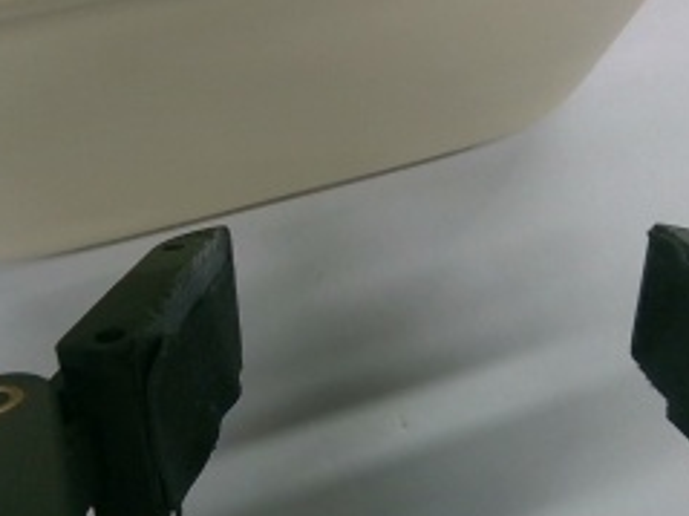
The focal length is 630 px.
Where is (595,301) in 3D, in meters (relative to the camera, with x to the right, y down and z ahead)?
(0.060, 0.010, 0.144)

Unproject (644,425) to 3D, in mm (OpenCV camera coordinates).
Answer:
(68, 38, 135)

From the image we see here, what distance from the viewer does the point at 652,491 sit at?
13.1cm

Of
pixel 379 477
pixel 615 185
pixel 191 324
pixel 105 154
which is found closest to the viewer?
pixel 191 324

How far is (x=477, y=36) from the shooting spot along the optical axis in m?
0.107

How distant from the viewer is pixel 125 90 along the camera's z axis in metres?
0.093

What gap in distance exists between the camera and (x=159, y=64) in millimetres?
90

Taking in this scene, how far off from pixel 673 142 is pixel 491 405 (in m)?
0.086

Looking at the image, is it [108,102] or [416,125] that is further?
[416,125]

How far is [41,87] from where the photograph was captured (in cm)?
8.7

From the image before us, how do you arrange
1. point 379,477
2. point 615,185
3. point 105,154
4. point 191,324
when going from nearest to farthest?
point 191,324, point 105,154, point 379,477, point 615,185

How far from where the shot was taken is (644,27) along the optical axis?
0.564 ft

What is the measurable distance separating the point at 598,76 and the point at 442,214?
6.1cm

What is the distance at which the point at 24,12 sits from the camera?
73 millimetres

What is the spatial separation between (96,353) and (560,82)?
0.113 m

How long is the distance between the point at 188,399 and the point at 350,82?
5.9cm

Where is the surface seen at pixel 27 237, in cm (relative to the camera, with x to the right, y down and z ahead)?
(-6.3, -0.4, 12.9)

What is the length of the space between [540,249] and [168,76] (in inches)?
3.68

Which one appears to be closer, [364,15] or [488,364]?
[364,15]

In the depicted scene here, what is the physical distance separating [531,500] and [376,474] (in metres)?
0.034

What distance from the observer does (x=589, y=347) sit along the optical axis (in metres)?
0.140

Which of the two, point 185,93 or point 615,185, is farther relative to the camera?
point 615,185

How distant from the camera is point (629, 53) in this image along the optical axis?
0.169 metres
